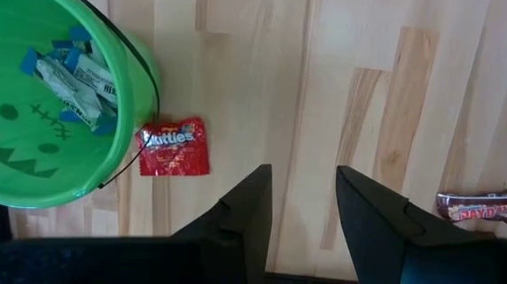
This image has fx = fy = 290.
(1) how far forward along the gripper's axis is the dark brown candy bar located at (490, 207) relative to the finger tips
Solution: Close to 7.3 inches.
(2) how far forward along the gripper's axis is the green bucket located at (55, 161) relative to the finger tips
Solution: Close to 5.2 inches.
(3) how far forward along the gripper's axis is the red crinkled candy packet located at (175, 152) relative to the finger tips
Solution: Close to 8.1 inches.
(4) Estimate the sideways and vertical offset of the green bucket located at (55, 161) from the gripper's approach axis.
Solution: The gripper should go 8.3 inches left and 2.4 inches down.
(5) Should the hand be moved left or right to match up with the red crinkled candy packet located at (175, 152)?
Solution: Left, that's it.
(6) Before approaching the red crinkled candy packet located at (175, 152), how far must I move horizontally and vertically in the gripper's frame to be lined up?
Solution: It's 5.2 inches left and 3.4 inches down.
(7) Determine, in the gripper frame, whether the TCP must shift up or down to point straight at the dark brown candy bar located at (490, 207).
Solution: Shift down.
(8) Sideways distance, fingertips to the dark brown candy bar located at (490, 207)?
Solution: It comes to 9.3 inches right.
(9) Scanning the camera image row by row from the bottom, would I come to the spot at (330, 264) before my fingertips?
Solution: Yes.
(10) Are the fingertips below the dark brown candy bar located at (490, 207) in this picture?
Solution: No.
